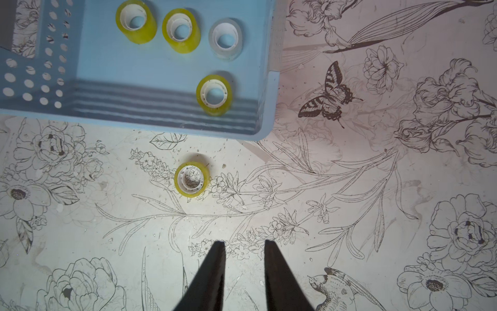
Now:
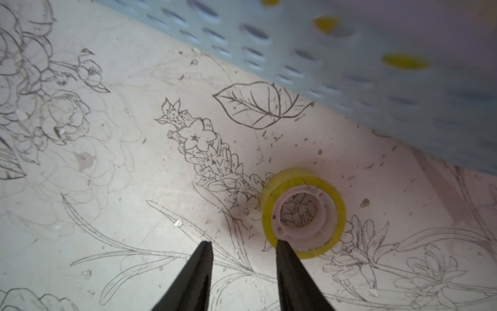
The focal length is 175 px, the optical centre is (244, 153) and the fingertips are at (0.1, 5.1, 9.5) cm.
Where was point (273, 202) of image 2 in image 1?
[177, 177]
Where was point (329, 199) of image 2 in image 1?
[198, 169]
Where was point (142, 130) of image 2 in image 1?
[125, 164]
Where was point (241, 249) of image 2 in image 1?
[178, 204]
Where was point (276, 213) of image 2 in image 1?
[181, 182]
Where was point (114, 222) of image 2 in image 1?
[119, 209]
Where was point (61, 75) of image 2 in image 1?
[90, 152]
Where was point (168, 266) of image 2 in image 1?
[147, 223]
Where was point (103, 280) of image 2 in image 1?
[118, 241]
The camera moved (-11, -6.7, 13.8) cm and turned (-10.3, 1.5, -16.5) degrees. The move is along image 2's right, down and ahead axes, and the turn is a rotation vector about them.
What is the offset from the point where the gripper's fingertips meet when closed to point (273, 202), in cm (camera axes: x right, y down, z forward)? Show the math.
Match in image 1: (177, 177)
Lens distortion: small
Without the rotation = (177, 177) rotated by (10.3, -1.5, 16.5) degrees = (172, 125)
Disparity in x = 172 - 273 = -101 px
Pixels from centre = 172 - 244 = -72 px
Depth = (focal length * move right - pixels from centre * move ahead) / disparity = (175 * (-11) - (-72) * 13.8) / (-101) = (-1925 - (-993.6)) / (-101) = -931.4 / (-101) = 9.2 cm
Right of the camera ~ 1.5 cm
Down from the camera ~ 2.4 cm
Offset = (right, down, depth) - fingertips = (1.5, 2.4, 9.2) - (0.1, 5.1, 9.5) = (1.4, -2.7, -0.3) cm
Between the fingers? no
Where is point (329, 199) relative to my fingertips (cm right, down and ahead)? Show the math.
Match in image 1: (198, 169)
Lens distortion: small
Without the rotation = (198, 169) rotated by (10.3, -1.5, 16.5) degrees = (195, 123)
Disparity in x = 195 - 329 = -134 px
Pixels from centre = 195 - 244 = -49 px
Depth = (focal length * move right - pixels from centre * move ahead) / disparity = (175 * (-11) - (-49) * 13.8) / (-134) = (-1925 - (-676.2)) / (-134) = -1248.8 / (-134) = 9.3 cm
Right of the camera = (x - centre x) * depth / focal length = (329 - 244) * 9.3 / 175 = 4.5 cm
Down from the camera = (y - centre y) * depth / focal length = (199 - 153) * 9.3 / 175 = 2.4 cm
Offset = (right, down, depth) - fingertips = (4.5, 2.4, 9.3) - (0.1, 5.1, 9.5) = (4.4, -2.7, -0.2) cm
Between the fingers? no
